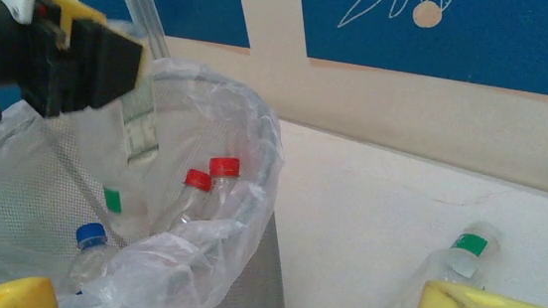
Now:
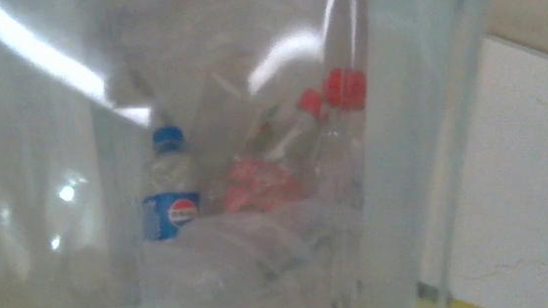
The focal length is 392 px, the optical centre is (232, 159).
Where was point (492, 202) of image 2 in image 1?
[381, 266]
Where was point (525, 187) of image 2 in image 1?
[403, 251]
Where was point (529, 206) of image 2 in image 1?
[408, 266]
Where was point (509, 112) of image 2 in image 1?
[384, 196]
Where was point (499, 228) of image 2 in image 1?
[389, 286]
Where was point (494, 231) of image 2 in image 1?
[386, 289]
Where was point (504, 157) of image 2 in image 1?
[385, 230]
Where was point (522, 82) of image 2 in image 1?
[390, 173]
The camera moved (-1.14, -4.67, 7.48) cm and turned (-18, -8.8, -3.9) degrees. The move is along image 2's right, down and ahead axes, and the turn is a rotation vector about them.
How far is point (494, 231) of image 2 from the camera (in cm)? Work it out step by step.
Match in image 1: (386, 289)
Lens distortion: small
Corrected for the turn = (386, 289) rotated by (18, 8.8, 3.9) degrees = (444, 178)
Shift in y = 178 − 231 = -53 px
Pixels from centre = 178 − 159 = 19 px
Depth = (focal length × move down − pixels from centre × move ahead) ÷ shift = (392 × (-4.67) − 19 × 7.48) ÷ (-53) = (-1830.64 − 142.12) ÷ (-53) = -1972.76 ÷ (-53) = 37.2 cm
